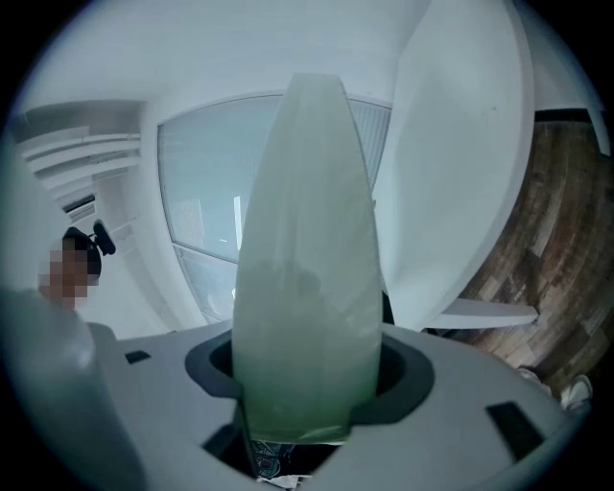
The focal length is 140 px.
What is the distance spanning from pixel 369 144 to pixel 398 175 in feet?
1.16

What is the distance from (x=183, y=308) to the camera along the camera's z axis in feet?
5.86

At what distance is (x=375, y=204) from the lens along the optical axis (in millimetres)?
576

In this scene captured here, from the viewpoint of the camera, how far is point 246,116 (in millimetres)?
597

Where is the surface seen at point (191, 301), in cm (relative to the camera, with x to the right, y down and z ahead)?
(-159.7, 75.9, 158.8)

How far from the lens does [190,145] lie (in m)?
0.70

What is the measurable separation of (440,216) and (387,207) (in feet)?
0.91

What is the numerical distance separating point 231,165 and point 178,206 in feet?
2.18

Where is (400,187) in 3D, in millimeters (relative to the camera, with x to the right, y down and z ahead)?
(250, -159, 338)

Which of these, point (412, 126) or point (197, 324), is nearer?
point (412, 126)

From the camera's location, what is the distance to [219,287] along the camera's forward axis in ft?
4.14

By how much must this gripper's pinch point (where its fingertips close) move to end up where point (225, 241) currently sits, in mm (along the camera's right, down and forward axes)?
(-604, -90, 881)

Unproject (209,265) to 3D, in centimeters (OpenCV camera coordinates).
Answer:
(-88.6, 17.1, 114.8)

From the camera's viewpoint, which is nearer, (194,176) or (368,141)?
(368,141)

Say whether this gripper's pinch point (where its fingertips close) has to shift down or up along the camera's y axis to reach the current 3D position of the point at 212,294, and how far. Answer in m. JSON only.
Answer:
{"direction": "down", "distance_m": 0.477}

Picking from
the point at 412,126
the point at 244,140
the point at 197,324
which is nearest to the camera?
the point at 412,126

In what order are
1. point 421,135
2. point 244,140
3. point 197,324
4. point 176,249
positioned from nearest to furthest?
point 421,135, point 244,140, point 176,249, point 197,324

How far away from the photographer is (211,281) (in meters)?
1.25

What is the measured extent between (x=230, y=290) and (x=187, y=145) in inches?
48.70

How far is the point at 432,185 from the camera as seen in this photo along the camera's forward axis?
0.650ft

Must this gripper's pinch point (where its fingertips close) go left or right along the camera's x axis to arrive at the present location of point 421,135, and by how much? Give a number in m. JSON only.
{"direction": "right", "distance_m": 0.270}

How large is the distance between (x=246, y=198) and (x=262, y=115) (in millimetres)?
480

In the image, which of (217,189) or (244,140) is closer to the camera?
(244,140)

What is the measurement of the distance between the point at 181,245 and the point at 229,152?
1.02m

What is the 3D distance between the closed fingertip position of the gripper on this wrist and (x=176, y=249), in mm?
1725

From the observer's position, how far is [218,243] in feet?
3.32

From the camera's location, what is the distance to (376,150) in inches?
22.98
